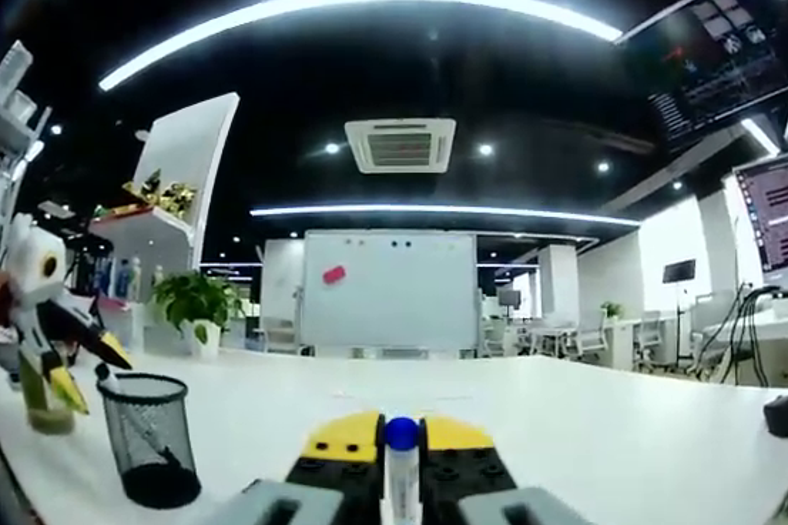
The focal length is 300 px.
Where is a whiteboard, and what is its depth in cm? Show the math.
Position in the image: (391, 287)
Edge pixels: (301, 291), (478, 291)
Span in pixels = 478 - 301 = 177 px
Physical span: about 89.5 cm
Depth = focal length * physical span / span in pixels = 300 * 89.5 / 177 = 151.7 cm
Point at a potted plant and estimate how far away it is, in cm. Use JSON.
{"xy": [200, 303], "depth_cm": 81.7}
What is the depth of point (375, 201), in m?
4.408
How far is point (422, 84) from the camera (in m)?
2.369
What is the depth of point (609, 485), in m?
0.168
